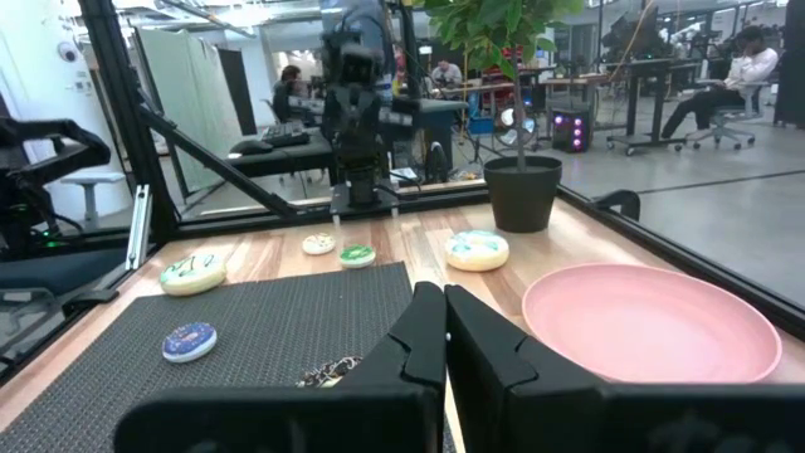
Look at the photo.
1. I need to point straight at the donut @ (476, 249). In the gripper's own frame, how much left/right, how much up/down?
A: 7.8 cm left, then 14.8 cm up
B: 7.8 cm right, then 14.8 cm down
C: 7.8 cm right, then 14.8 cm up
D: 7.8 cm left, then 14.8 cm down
B
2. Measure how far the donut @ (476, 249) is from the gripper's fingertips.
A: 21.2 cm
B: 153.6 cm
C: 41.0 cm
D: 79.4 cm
C
